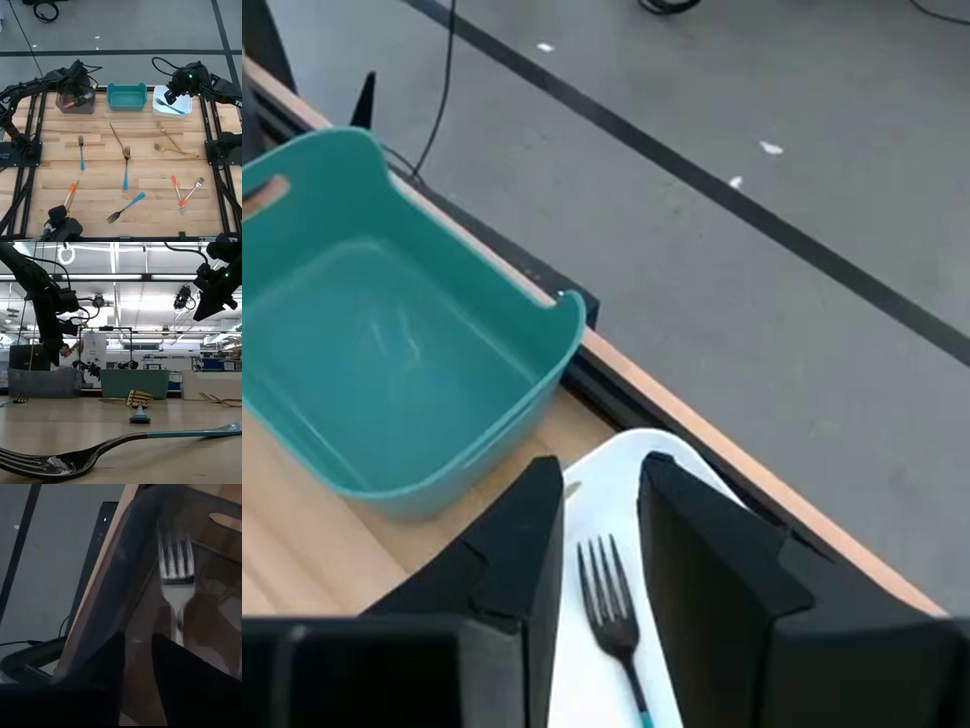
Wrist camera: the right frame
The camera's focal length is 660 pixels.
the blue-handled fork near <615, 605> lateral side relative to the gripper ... right
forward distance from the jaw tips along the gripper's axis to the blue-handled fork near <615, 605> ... 154 mm
